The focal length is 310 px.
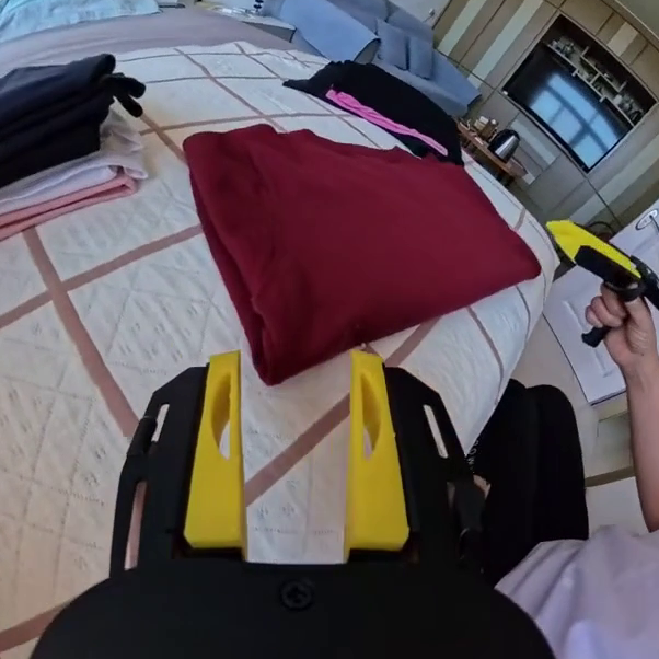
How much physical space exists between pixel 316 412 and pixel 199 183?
23.5 cm

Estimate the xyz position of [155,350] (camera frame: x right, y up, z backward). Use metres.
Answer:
(-0.116, -0.013, -0.184)

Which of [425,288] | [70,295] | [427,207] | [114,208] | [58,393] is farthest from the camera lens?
[427,207]

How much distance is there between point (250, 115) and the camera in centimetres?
41.5

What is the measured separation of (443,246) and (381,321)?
0.579 feet

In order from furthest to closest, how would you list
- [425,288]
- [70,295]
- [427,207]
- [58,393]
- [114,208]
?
[427,207], [425,288], [114,208], [70,295], [58,393]

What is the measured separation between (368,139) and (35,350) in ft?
1.997

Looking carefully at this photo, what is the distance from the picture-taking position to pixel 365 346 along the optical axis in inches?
10.51

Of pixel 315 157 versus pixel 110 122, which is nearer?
pixel 110 122

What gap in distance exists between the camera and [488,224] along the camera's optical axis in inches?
19.69

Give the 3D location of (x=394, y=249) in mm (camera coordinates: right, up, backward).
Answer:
(73, 89, -333)

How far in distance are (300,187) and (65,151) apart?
0.241m

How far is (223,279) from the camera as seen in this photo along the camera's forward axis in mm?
227

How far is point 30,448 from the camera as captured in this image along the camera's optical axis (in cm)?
11.5

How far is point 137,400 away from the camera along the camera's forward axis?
16.3 cm

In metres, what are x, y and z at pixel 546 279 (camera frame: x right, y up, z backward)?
(0.498, 0.121, -0.609)

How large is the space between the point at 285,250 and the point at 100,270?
0.515 ft

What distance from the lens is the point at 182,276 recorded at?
0.221 meters

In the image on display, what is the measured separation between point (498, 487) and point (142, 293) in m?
0.497

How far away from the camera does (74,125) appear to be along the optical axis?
15.7cm

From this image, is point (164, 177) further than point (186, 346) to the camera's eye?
Yes

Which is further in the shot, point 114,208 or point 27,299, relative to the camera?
point 114,208

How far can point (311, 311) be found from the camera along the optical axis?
238 mm
